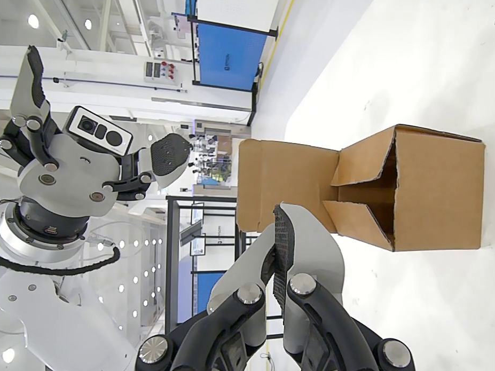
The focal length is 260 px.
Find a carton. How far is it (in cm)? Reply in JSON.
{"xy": [406, 187], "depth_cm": 17.1}
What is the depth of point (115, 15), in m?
4.01
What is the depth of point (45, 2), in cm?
306.8
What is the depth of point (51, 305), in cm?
28.8
